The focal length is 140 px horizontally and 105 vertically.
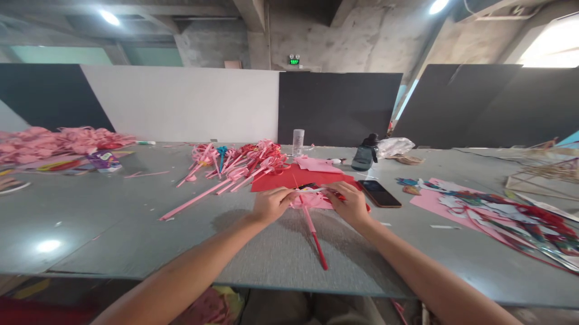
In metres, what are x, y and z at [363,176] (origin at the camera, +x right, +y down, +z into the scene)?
(0.339, 0.080, 0.636)

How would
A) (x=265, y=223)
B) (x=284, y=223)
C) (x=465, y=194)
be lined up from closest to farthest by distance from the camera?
1. (x=265, y=223)
2. (x=284, y=223)
3. (x=465, y=194)

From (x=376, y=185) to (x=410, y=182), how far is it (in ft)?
0.577

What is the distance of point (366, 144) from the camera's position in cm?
62.3

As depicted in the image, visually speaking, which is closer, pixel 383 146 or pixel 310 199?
pixel 310 199

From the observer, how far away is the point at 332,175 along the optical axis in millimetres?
627

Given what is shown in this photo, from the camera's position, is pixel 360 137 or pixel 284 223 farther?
pixel 360 137

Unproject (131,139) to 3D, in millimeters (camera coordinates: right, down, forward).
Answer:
(-1229, -248, 1109)

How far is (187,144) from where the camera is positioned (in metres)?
1.036

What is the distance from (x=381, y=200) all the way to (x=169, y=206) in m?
0.679

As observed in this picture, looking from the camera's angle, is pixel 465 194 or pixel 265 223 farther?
pixel 465 194

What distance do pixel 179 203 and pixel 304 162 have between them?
1.793 feet

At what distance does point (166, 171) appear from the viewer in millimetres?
650

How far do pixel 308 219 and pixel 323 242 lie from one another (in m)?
0.072

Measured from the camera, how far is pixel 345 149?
0.968 m

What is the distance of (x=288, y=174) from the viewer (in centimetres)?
61.9

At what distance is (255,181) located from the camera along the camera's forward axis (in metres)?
0.566

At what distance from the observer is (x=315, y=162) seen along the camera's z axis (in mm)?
729

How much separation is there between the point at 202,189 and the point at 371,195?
0.608 metres

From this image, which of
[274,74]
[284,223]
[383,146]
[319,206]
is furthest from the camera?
[274,74]

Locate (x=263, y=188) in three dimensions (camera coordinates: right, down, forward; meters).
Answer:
(-0.092, 0.126, 0.532)

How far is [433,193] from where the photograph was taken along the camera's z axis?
1.743 ft

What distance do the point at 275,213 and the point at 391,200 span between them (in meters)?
0.408
